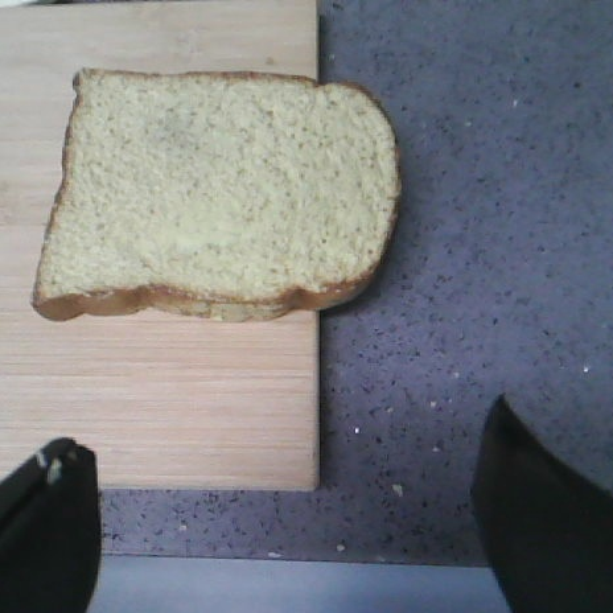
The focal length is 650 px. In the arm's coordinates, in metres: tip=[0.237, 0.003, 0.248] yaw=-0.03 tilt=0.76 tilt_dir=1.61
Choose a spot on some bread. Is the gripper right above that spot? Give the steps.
Bread: pixel (230, 197)
Where the gripper would land: (311, 531)
Gap right in the picture: about -0.026 m
Gap up in the picture: about 0.127 m
Picture right, in the arm's axes = (cos(yaw), sin(yaw)) = (cos(-0.03), sin(-0.03)) = (1.000, -0.030)
Picture up, in the arm's axes = (-sin(yaw), cos(yaw)) = (0.030, 1.000)
Move = gap right * picture right + gap up * picture up = -0.026 * (1.000, -0.030) + 0.127 * (0.030, 1.000) = (-0.022, 0.128) m
Target = tip + move = (0.237, 0.003) + (-0.022, 0.128) = (0.215, 0.131) m
Distance to move = sqrt((-0.022)^2 + 0.128^2) = 0.130 m
Lined up (within 0.02 m)? 0.130 >= 0.02, so no
